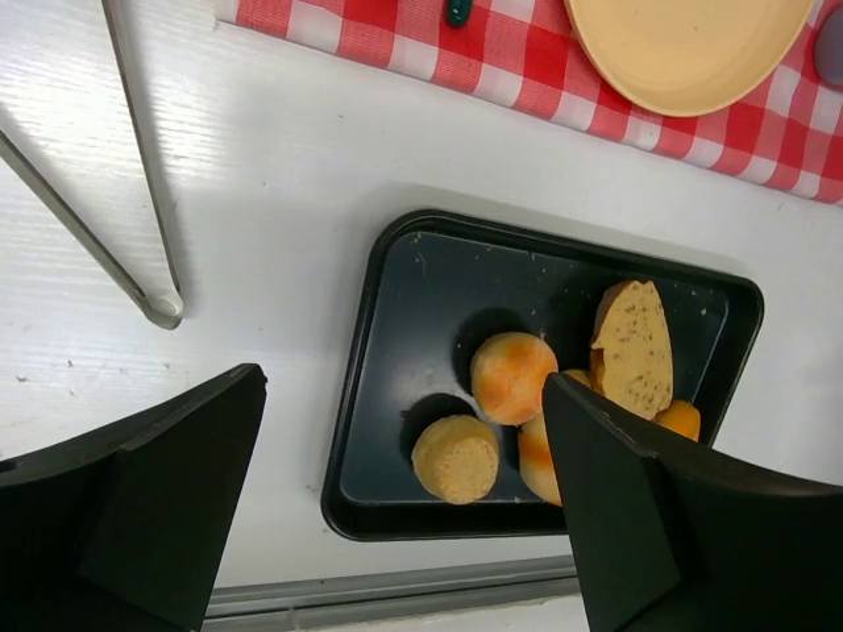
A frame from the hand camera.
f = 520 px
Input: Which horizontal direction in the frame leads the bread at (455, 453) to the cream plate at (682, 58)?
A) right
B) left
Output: A
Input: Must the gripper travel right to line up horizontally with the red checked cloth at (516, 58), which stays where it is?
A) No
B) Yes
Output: B
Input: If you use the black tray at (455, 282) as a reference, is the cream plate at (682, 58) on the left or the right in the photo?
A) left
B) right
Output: B
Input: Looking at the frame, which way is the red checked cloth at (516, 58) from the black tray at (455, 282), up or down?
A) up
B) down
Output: A
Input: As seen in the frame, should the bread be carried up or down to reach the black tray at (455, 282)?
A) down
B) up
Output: B
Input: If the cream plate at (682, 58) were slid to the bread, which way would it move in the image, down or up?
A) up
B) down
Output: B
